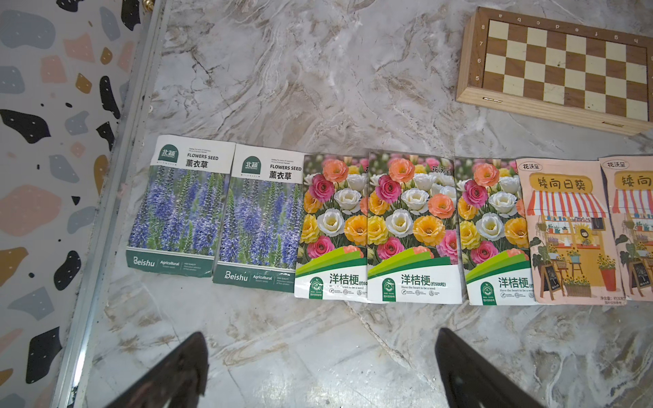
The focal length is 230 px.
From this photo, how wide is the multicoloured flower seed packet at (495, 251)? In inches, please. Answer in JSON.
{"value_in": 3.3}
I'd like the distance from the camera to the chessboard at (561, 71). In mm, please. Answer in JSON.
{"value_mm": 299}
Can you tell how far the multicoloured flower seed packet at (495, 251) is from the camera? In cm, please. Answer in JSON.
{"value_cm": 28.4}
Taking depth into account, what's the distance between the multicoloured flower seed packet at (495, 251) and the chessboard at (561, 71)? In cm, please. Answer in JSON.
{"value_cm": 23.9}
